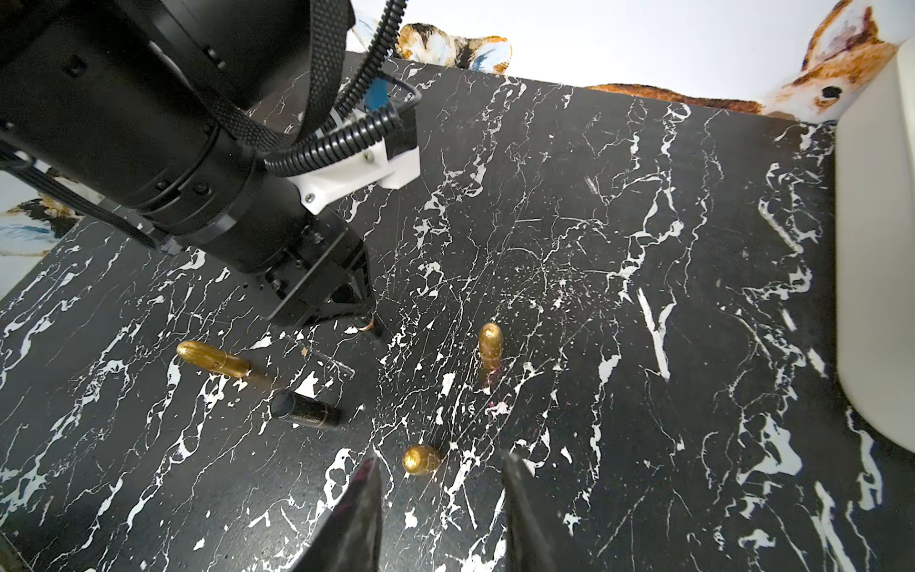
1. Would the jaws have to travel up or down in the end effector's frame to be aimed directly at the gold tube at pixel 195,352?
down
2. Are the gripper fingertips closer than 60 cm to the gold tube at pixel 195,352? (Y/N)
Y
